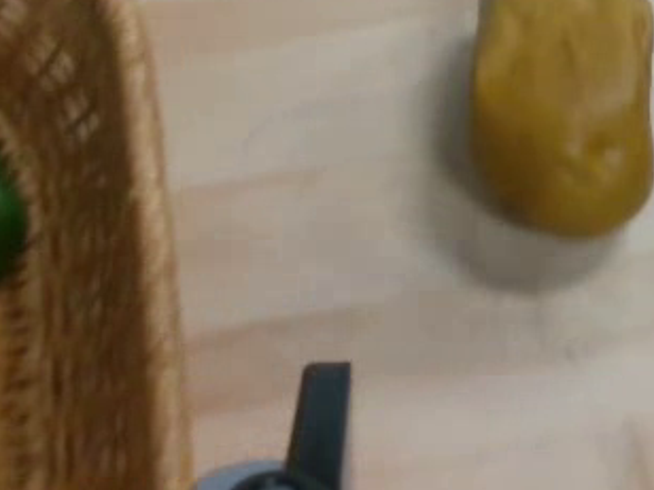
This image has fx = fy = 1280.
At what distance from the camera does the spot at pixel <179, 153> appear? Reply in plain English.
Answer: The spot at pixel <179, 153> is at a depth of 40.9 centimeters.
Compute the norm of the vector from the spot at pixel <478, 425> to the spot at pixel <627, 20>. Reply in plain English.
Answer: The distance of the spot at pixel <478, 425> from the spot at pixel <627, 20> is about 12.4 centimeters.
How far away does the spot at pixel <483, 151> sit from the point where this was shot? Reply in plain English.
Answer: The scene depth at the spot at pixel <483, 151> is 36.5 centimeters.
Say whether the spot at pixel <294, 266> is located less than 60 centimeters from the camera that shot this. True or false?
Answer: True.
Estimate the camera's range to the spot at pixel <627, 20>. Reply in plain English.
Answer: Along the camera's viewing axis, the spot at pixel <627, 20> is 36.1 centimeters out.
From this vantage point, how far off is the spot at pixel <478, 425>? Reply in plain English.
Answer: The spot at pixel <478, 425> appears at a camera distance of 36.5 centimeters.
I want to know how far the spot at pixel <294, 266> is from the spot at pixel <43, 238>. Reply in plain English.
Answer: The straight-line distance between the spot at pixel <294, 266> and the spot at pixel <43, 238> is 7.4 centimeters.
Range to the spot at pixel <551, 406>? Reply in plain English.
Answer: The photo places the spot at pixel <551, 406> at a depth of 36.5 centimeters.
